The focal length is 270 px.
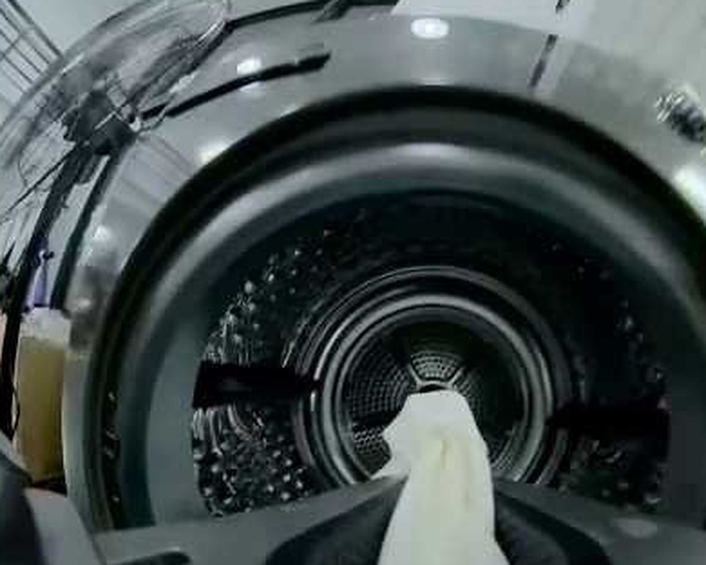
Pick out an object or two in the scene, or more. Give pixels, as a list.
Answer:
- cloth (435, 560)
- perforated drum (277, 379)

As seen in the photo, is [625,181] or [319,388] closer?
[625,181]

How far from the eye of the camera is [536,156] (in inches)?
5.32

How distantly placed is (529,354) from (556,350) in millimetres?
59

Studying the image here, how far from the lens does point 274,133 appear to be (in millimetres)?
181

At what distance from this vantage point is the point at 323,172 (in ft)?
0.552

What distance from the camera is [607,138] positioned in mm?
113

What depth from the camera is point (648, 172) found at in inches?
3.97

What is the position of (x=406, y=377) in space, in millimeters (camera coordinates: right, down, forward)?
(108, 202, 557)

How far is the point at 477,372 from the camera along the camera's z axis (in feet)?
1.698

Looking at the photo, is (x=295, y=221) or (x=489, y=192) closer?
(x=489, y=192)

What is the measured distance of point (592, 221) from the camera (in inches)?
4.78

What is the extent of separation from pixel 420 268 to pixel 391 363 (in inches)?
8.39

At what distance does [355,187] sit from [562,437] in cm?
58.4

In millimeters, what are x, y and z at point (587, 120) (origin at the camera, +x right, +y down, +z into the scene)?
(129, -109, 120)

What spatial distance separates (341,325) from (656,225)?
1.798 feet

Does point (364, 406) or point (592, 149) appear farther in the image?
point (364, 406)

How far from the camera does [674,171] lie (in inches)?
3.67
